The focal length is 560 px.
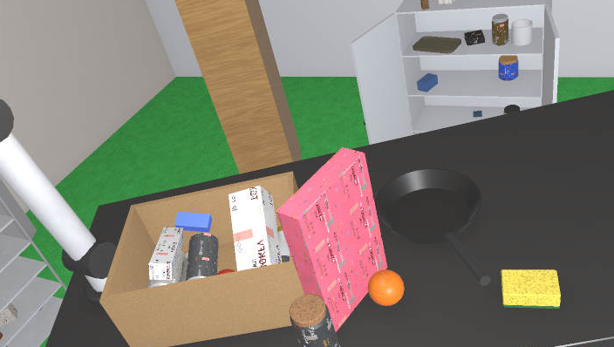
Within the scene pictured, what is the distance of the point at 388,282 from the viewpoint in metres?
1.097

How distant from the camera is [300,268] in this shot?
102.9cm

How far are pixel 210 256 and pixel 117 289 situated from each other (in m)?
0.204

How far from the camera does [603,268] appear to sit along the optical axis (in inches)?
43.01

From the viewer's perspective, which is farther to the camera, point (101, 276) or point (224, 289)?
point (101, 276)

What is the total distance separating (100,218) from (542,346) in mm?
1205

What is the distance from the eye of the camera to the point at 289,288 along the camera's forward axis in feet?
3.542

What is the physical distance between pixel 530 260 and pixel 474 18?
1769 millimetres

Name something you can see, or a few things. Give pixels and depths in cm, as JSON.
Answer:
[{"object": "sponge", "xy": [530, 289], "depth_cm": 104.5}, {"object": "can", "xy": [202, 255], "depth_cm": 120.0}, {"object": "box", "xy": [335, 234], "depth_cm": 102.2}, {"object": "jar", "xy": [315, 330], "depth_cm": 98.1}]

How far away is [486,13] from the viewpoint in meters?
2.599

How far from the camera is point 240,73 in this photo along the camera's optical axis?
2479 mm

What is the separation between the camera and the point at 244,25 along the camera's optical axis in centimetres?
235.2

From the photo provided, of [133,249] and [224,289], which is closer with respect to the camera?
[224,289]

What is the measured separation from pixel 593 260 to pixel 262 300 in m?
0.655

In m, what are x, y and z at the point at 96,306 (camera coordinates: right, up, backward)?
(-0.503, -0.318, -1.309)

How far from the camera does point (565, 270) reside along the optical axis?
3.632ft

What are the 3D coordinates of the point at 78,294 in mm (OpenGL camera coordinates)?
(-570, -302, -1370)
